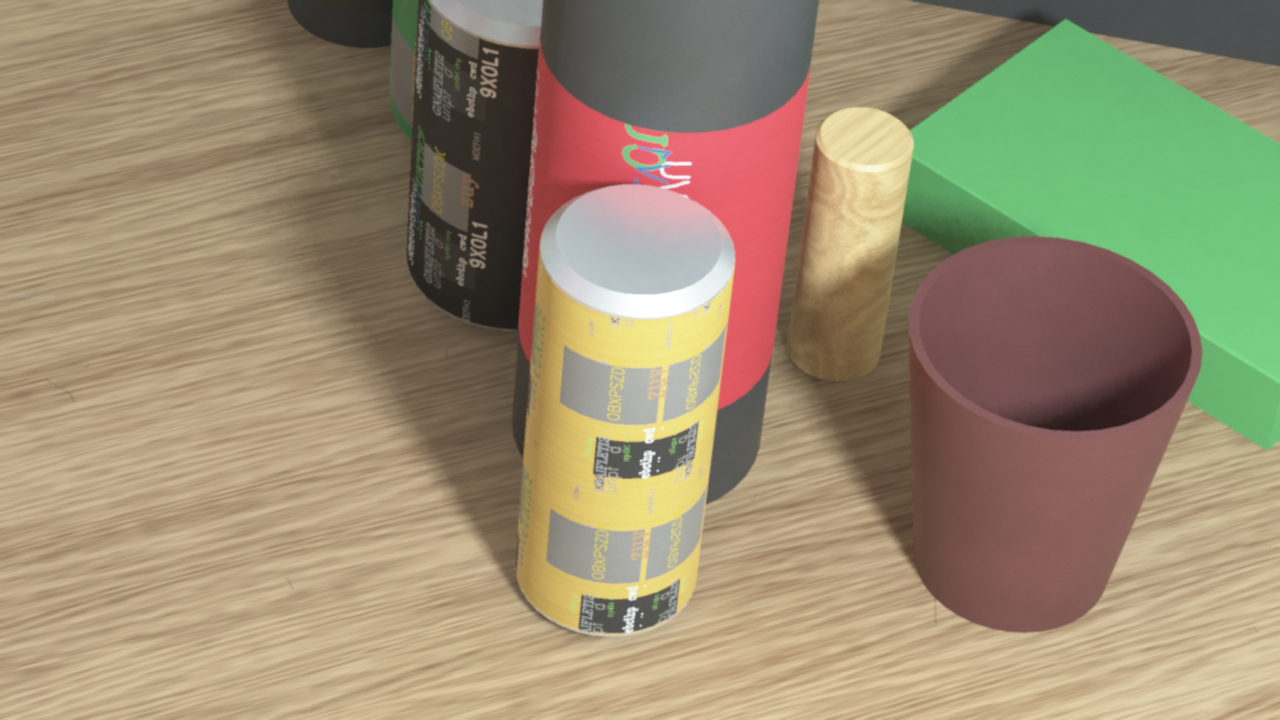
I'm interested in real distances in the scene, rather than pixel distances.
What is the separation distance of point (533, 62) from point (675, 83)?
0.324 feet

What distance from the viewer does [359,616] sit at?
118.0 centimetres

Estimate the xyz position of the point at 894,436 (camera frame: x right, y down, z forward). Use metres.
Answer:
(0.078, 0.023, 1.251)

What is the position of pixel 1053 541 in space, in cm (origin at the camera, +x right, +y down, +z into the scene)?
(11.7, 5.1, 116.0)

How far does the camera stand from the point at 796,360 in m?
1.267

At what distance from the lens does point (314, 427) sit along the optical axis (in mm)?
1235

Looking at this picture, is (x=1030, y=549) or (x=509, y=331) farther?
(x=509, y=331)

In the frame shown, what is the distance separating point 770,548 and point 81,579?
0.202 meters

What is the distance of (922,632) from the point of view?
1.192 m

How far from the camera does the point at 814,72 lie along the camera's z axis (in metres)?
1.375

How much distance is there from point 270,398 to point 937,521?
0.211m

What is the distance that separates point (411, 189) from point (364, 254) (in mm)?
41

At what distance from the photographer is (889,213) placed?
4.006 feet

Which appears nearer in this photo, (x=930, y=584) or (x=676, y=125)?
(x=676, y=125)

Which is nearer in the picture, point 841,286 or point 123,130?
point 841,286

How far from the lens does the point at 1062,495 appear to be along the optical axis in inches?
44.99

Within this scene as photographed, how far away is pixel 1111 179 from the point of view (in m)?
1.301
